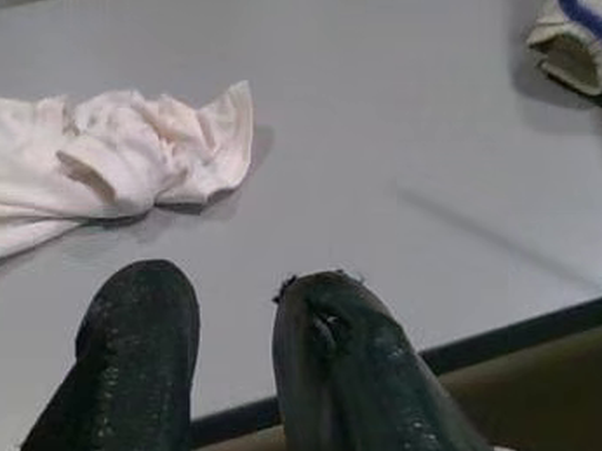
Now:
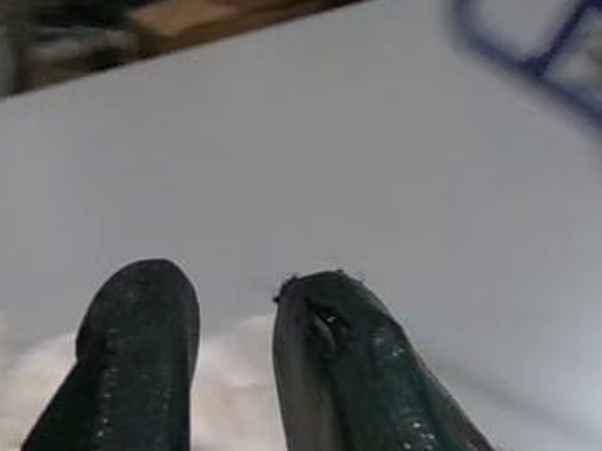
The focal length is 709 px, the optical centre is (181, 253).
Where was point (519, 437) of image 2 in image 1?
[403, 176]
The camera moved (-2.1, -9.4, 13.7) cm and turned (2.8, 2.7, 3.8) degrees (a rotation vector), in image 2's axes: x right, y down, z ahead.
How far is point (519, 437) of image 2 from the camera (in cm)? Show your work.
Same point in image 1: (403, 176)
Lens distortion: small
Without the rotation = (403, 176) rotated by (-2.8, -2.7, -3.8) degrees = (362, 199)
Disparity in y = 199 − 437 = -238 px
Pixels from centre = 199 − 253 = -54 px
Depth = (focal length × move down − pixels from centre × move ahead) ÷ disparity = (709 × (-9.4) − (-54) × 13.7) ÷ (-238) = (-6664.6 − (-739.8)) ÷ (-238) = -5924.8 ÷ (-238) = 24.9 cm
